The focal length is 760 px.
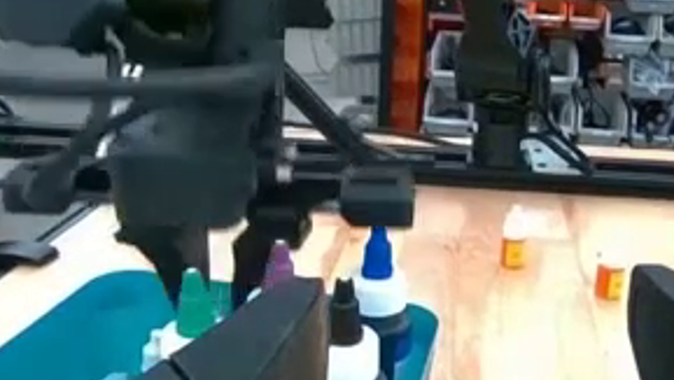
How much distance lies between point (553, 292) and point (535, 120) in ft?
0.918

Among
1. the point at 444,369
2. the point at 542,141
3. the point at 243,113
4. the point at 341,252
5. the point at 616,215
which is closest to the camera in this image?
the point at 243,113

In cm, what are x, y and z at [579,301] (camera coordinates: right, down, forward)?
(17.5, 8.1, 53.3)

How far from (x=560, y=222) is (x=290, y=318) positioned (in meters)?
0.627

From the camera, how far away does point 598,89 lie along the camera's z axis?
7.593ft

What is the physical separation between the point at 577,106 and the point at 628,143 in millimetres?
194

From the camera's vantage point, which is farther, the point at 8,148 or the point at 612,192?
the point at 8,148

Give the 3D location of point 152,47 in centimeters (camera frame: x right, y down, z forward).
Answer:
(-6.6, -5.2, 27.9)

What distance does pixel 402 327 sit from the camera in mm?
328

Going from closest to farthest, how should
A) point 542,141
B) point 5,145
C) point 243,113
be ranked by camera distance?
point 243,113
point 542,141
point 5,145

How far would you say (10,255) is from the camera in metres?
0.600

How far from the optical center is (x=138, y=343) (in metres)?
0.419

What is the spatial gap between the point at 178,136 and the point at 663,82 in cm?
218.9

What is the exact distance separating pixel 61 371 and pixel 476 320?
0.263 metres

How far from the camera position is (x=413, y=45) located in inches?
107.53

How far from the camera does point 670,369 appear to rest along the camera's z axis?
89 mm

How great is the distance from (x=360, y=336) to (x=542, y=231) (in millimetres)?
405

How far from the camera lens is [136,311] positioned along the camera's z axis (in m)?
0.414

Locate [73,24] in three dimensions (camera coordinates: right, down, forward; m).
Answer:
(-0.086, -0.055, 0.257)

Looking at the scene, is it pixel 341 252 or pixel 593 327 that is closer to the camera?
pixel 593 327

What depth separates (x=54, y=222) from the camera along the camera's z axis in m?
0.673

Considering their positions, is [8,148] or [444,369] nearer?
[444,369]

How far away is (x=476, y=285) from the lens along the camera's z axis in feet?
1.835
